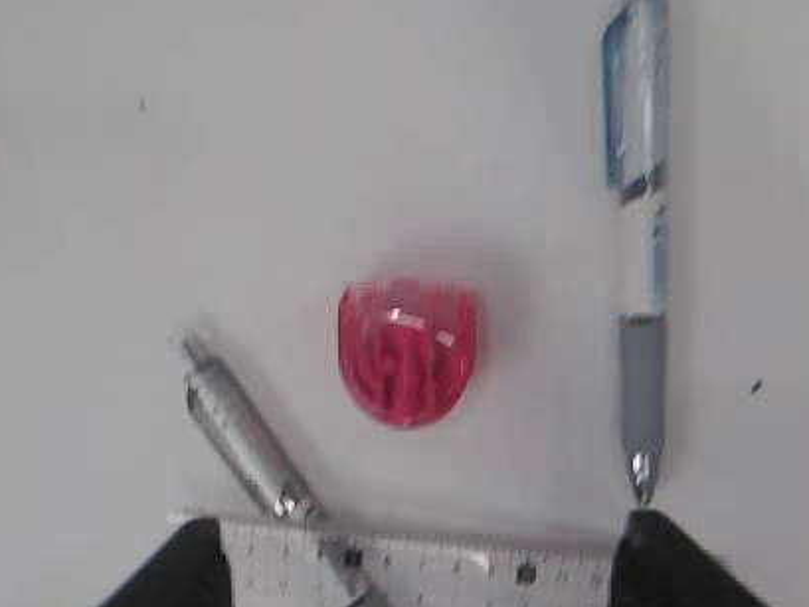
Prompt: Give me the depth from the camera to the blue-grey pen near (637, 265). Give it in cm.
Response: 25.2 centimetres.

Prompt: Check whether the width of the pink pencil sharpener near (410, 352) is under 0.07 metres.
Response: Yes.

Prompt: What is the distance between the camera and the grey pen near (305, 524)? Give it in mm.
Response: 284 millimetres.

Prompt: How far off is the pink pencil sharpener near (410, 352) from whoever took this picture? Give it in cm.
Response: 25.9 centimetres.

